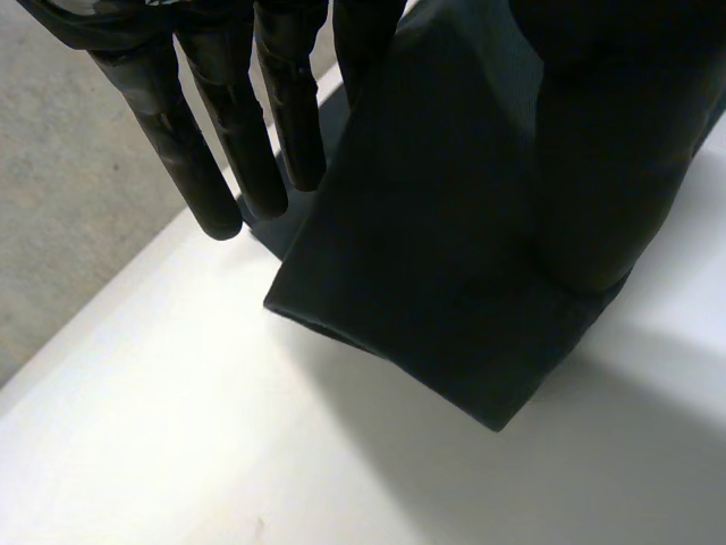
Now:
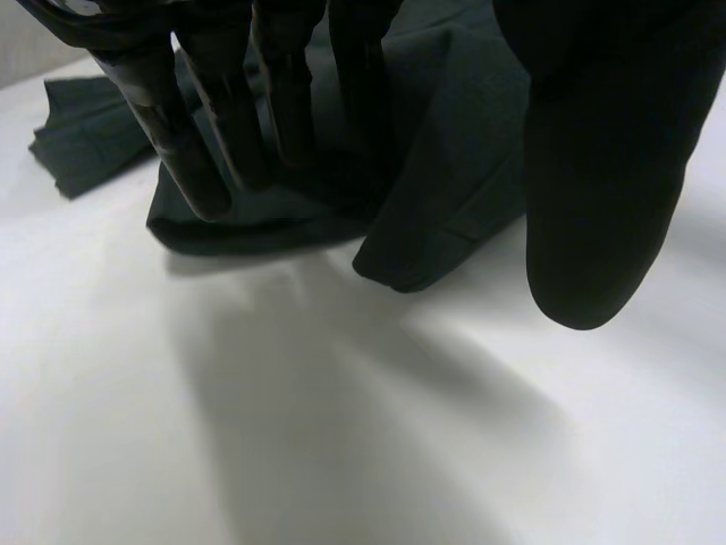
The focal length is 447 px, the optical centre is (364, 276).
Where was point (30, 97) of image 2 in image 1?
[190, 226]
